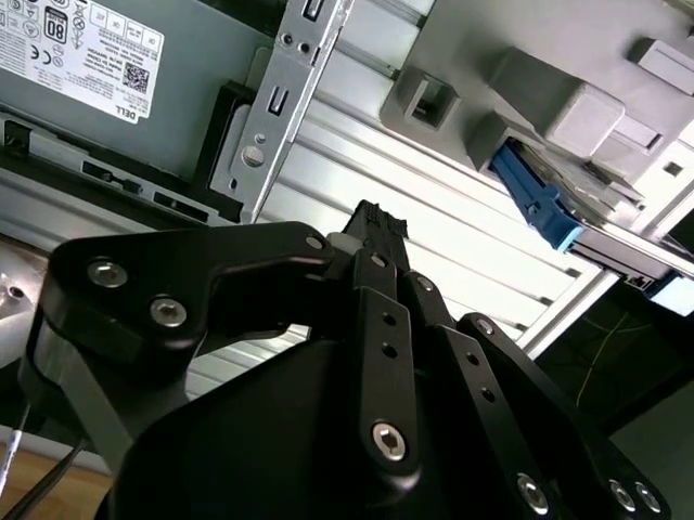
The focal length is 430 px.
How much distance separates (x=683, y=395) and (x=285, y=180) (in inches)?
74.20

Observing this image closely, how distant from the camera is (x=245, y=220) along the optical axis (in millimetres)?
206

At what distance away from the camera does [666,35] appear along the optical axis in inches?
11.58

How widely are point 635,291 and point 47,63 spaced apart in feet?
5.264

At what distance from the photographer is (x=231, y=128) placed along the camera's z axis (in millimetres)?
181

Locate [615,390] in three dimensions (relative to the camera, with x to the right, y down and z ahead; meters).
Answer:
(1.056, 0.519, 1.659)

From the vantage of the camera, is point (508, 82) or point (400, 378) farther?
point (508, 82)

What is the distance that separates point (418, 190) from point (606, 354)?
1.526 meters

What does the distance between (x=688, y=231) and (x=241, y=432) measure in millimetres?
1579

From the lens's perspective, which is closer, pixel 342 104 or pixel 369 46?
pixel 369 46

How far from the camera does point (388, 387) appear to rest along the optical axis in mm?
74

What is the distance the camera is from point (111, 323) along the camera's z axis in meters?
0.066

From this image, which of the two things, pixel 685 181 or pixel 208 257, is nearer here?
pixel 208 257

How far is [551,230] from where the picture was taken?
0.709 feet

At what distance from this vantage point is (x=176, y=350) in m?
0.068

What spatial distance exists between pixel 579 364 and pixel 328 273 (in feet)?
5.747

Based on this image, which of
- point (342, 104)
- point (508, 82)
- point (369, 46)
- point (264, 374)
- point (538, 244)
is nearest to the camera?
point (264, 374)

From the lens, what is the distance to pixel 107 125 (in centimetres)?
19.5

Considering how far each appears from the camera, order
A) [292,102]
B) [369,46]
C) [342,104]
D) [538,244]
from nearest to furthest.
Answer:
[292,102]
[369,46]
[342,104]
[538,244]

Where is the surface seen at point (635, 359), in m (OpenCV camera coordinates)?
(1.068, 0.372, 1.559)

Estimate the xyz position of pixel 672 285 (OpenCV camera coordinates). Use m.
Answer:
(0.176, 0.015, 0.228)

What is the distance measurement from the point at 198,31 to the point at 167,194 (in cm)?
7.3

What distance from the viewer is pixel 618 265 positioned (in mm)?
227
